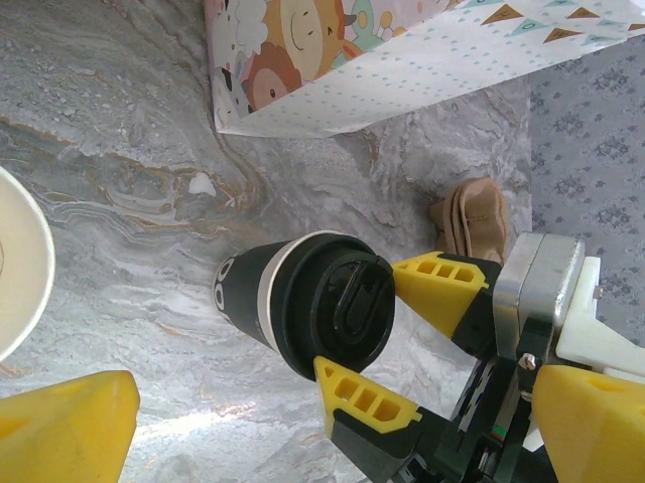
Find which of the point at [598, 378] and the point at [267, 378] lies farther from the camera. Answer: The point at [267, 378].
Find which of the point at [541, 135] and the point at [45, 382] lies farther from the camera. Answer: The point at [541, 135].
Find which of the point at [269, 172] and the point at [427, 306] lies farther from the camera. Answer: The point at [269, 172].
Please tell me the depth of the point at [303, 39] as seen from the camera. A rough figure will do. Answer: 216 millimetres.
